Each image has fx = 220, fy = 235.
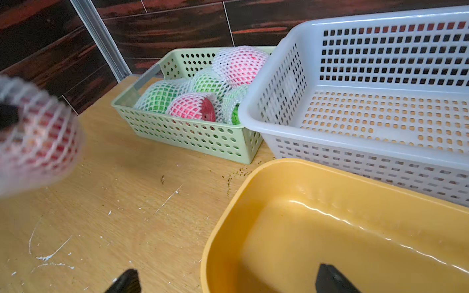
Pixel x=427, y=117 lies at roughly 0.328 metres from the camera.
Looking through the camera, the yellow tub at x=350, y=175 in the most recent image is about 0.223 metres away.
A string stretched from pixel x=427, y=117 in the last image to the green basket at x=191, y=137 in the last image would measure 0.346 metres.
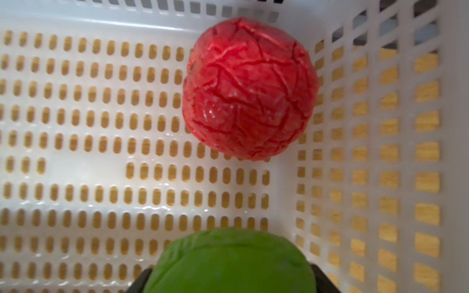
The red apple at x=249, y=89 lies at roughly 0.093 metres from the camera.
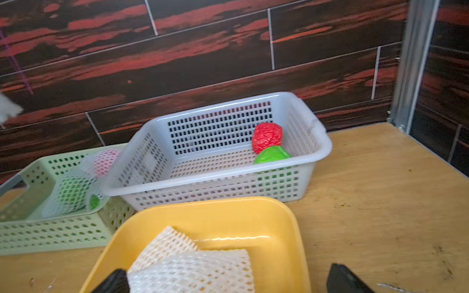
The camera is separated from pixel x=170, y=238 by 0.302 metres.
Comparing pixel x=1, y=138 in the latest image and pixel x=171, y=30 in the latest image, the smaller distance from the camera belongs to pixel x=171, y=30 in the latest image.
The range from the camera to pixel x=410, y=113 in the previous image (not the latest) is 0.086 metres.
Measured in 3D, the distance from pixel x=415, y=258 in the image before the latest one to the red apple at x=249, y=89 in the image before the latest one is 0.084 metres.
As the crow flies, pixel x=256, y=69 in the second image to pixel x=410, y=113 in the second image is 0.059 metres.
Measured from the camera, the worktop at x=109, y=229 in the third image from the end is 0.325 metres away.
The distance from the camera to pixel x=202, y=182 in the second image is 0.153 metres.
